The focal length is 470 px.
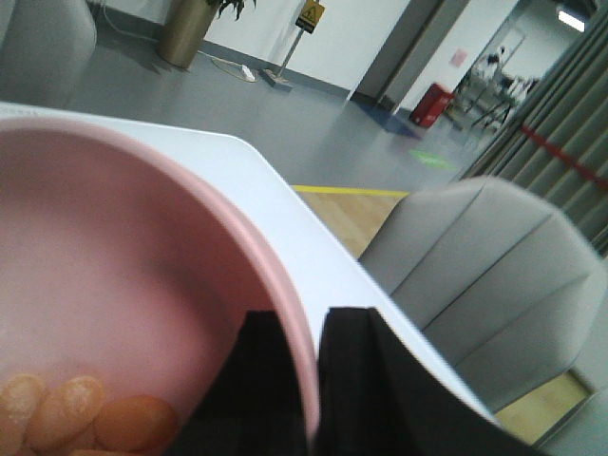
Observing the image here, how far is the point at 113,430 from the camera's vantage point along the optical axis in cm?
15.2

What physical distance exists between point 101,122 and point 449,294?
85.0 centimetres

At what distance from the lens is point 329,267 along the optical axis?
66.4cm

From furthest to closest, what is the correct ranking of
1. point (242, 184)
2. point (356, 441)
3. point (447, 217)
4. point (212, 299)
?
point (447, 217), point (242, 184), point (212, 299), point (356, 441)

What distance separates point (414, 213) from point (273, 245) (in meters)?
0.54

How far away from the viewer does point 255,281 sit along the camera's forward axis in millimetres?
127

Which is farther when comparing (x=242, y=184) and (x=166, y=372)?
(x=242, y=184)

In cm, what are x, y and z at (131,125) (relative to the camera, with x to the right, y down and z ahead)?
(-24.8, -13.3, 68.6)

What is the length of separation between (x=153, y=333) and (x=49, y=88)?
92.8 cm

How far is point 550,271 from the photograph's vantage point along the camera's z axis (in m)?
1.01

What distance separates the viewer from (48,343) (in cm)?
15.6

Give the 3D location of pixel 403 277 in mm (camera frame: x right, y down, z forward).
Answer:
(251, 149, 1150)

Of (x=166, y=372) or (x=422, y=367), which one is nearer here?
(x=422, y=367)

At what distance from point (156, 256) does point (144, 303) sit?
1.9 centimetres

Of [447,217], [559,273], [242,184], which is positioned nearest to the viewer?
[242,184]

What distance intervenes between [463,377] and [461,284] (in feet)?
0.68

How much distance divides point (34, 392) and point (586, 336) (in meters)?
1.00

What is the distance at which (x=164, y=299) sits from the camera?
6.17 inches

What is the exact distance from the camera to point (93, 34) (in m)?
0.94

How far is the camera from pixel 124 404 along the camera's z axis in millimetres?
156

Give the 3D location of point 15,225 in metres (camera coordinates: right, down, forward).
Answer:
(-0.085, 0.002, 0.141)

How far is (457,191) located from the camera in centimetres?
109.0

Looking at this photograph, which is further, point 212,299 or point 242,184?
point 242,184
